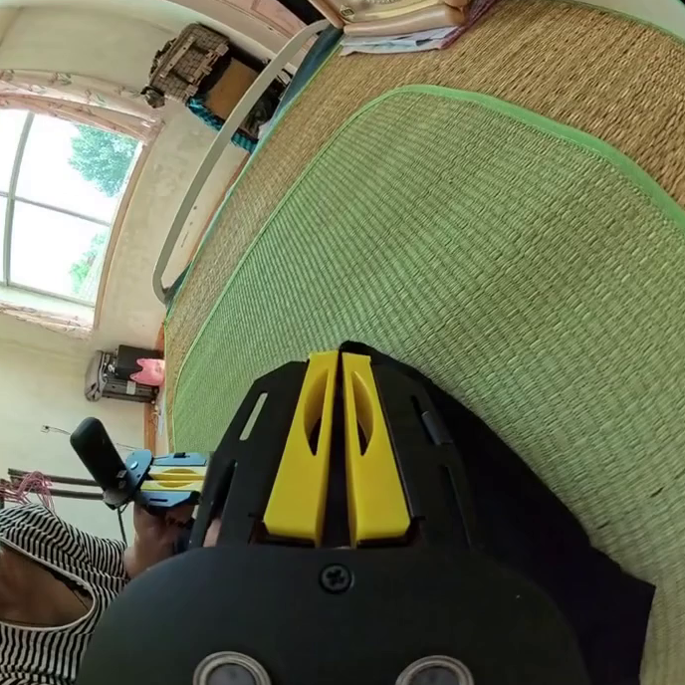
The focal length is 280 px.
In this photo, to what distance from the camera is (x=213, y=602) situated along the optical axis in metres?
0.034

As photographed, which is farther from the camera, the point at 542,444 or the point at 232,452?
the point at 542,444

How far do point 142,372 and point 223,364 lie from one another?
320.8cm

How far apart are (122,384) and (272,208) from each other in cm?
366.1

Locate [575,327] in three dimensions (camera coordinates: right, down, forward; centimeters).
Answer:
(10.5, -0.9, 10.0)

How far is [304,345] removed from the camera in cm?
24.1

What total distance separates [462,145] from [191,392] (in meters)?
0.493

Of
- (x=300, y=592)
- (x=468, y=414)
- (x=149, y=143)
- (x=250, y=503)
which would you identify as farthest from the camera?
(x=149, y=143)

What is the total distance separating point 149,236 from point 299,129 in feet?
8.673

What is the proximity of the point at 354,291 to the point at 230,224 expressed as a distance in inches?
15.70

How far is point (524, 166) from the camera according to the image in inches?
4.96

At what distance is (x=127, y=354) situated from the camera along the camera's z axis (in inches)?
111.08

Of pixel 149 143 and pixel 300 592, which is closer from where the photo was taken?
pixel 300 592

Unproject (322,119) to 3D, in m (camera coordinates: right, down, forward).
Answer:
(-0.026, -0.320, 0.331)

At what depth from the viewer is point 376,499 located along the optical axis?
0.063 meters

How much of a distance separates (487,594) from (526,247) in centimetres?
14.6

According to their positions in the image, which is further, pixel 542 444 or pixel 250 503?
pixel 542 444

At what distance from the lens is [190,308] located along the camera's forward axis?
545 millimetres

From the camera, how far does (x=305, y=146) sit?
34.0 cm

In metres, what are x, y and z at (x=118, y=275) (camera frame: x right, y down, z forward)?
(-2.321, -0.749, 2.319)

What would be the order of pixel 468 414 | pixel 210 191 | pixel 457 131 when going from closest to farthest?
pixel 468 414, pixel 457 131, pixel 210 191

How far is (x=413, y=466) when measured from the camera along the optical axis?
0.070 metres

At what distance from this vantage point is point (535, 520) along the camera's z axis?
92mm
